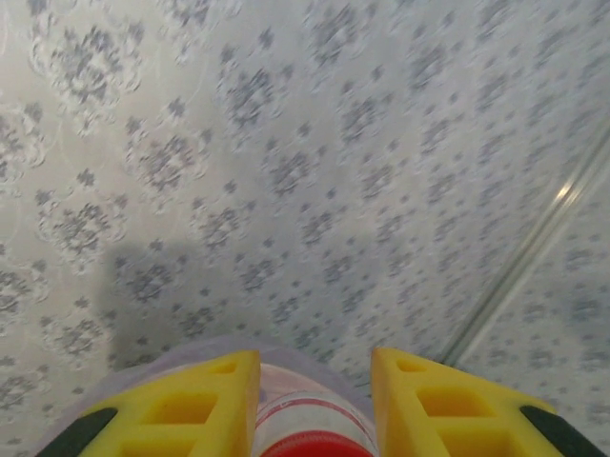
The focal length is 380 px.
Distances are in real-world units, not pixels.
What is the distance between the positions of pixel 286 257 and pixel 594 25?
46.8cm

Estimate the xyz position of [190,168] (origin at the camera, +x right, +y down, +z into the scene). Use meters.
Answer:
(-0.102, -0.052, 0.318)

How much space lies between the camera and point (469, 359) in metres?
0.827

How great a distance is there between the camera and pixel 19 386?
36.3cm

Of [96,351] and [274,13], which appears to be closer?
[274,13]

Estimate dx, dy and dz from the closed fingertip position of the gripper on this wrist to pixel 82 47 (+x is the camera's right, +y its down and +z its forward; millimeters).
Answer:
(-147, -152, 144)

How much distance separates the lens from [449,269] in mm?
643

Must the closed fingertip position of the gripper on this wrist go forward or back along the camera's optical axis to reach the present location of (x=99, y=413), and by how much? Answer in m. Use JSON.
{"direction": "back", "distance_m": 0.027}

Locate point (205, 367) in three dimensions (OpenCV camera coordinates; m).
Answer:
(-0.023, 0.030, 0.081)

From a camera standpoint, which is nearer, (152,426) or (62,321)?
(152,426)

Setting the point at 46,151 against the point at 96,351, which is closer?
the point at 46,151

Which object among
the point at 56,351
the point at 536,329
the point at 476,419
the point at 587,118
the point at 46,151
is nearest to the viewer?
the point at 476,419

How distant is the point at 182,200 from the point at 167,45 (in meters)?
0.127

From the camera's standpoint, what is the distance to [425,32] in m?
0.348

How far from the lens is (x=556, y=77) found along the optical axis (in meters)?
0.476

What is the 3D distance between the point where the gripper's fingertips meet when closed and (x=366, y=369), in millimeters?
677

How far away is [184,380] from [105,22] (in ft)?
0.826

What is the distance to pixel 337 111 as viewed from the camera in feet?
1.162

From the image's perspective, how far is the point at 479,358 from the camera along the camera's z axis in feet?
2.642

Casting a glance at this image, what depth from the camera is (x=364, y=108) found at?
1.201 ft

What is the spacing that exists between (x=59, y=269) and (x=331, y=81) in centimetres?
28.6

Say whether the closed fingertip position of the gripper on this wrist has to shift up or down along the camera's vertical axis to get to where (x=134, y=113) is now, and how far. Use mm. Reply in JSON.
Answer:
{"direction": "up", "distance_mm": 120}

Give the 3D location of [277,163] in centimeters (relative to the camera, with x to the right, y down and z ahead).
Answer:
(-3.0, -6.3, 35.6)

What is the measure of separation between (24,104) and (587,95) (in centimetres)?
66.5

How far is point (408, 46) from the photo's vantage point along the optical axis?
0.349m

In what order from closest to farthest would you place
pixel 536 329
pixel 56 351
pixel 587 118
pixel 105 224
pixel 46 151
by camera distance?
1. pixel 46 151
2. pixel 105 224
3. pixel 56 351
4. pixel 587 118
5. pixel 536 329

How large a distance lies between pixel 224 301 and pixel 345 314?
212 mm
